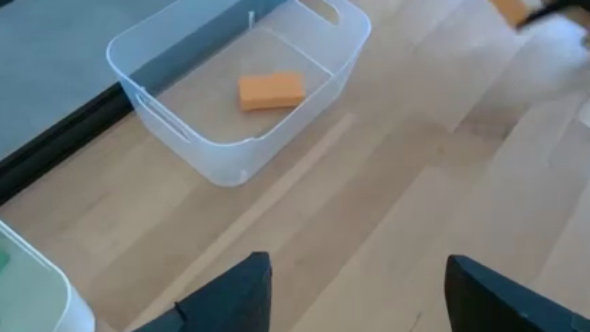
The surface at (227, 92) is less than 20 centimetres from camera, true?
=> no
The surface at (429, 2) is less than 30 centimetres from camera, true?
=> no
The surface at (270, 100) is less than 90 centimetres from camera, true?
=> yes
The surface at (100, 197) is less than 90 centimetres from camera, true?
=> yes
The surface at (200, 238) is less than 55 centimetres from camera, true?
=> yes
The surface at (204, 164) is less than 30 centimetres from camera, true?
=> no
